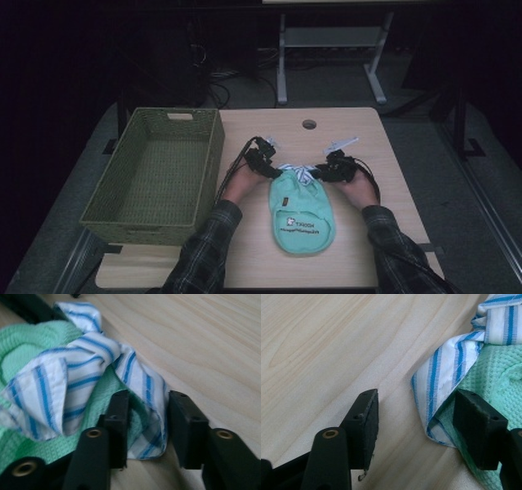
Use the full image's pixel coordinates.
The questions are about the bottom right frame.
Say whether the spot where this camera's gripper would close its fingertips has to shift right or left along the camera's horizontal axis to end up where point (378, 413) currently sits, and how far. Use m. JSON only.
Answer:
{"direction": "left", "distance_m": 0.024}

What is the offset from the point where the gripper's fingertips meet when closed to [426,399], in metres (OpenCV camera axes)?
(0.003, -0.003, -0.014)

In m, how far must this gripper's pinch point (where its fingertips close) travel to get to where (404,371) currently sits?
0.024

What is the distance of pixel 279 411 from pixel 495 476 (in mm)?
129

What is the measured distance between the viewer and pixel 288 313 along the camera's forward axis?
140 mm

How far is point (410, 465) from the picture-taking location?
0.340 ft

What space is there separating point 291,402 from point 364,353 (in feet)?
0.191

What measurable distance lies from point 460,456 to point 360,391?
0.074 m

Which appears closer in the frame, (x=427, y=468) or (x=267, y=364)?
(x=427, y=468)

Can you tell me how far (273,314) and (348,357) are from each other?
0.071m

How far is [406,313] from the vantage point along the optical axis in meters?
0.134

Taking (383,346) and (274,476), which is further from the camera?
(383,346)

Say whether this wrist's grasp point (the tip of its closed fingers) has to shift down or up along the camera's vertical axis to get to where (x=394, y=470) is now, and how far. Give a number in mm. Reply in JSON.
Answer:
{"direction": "down", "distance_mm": 39}

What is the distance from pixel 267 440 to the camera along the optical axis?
0.113 meters

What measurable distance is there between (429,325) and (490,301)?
0.137 ft

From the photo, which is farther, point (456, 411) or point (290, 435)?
point (290, 435)

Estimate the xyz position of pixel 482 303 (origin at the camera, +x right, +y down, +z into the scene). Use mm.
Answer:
(58, -57, 109)

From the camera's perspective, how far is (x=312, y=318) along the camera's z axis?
0.138 m

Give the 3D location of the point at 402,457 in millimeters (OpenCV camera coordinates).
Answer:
(7, 39, 105)

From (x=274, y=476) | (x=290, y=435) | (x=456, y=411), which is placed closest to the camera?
(x=274, y=476)

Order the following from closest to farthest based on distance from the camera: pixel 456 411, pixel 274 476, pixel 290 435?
pixel 274 476, pixel 456 411, pixel 290 435

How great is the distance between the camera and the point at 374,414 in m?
0.086

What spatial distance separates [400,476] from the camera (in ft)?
0.336

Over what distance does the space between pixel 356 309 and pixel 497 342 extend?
4.02 inches

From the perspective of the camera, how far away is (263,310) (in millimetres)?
142

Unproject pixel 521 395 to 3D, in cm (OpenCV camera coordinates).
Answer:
(7.9, 0.2, 10.2)

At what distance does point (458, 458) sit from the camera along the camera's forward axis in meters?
0.103
